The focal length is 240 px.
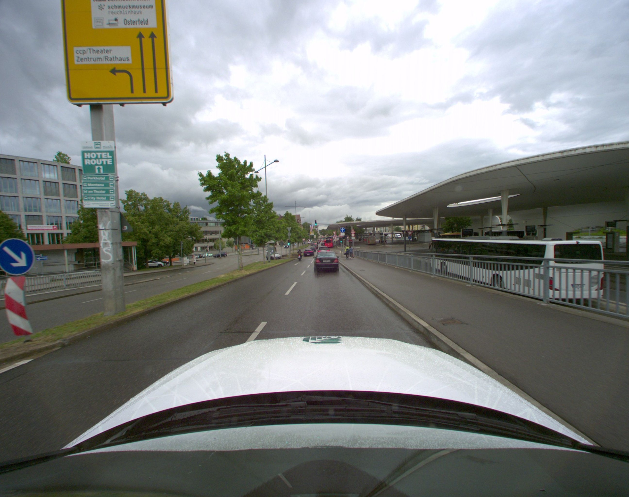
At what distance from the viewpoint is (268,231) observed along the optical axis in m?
24.5

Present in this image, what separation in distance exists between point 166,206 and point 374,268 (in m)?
40.5

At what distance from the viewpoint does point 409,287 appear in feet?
25.5

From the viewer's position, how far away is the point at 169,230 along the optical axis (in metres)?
35.0

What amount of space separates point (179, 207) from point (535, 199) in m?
51.9

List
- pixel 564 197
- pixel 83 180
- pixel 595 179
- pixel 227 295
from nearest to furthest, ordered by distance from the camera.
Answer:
pixel 83 180 < pixel 227 295 < pixel 595 179 < pixel 564 197

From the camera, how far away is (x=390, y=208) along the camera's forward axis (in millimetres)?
34409

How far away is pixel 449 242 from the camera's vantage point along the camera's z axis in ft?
64.8

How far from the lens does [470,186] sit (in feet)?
59.5

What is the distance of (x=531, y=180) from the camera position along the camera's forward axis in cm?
1560

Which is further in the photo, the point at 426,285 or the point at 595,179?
the point at 595,179

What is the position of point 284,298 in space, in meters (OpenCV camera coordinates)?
(-1.09, 1.58, 7.38)

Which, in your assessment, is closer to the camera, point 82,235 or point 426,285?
point 426,285

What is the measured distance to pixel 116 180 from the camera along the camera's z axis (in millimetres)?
5615

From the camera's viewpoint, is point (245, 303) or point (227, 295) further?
point (227, 295)

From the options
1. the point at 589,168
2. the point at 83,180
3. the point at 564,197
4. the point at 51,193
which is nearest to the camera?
the point at 83,180

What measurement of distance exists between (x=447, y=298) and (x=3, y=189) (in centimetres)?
7707

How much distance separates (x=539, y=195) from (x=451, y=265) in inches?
1013

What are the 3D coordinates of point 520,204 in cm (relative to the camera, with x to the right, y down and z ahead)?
(2730, -563, 3181)

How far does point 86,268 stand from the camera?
28676 millimetres

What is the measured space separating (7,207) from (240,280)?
221ft

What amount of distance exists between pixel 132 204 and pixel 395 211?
3845 cm

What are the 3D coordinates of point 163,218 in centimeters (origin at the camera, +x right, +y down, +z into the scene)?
(-2334, -420, 3533)
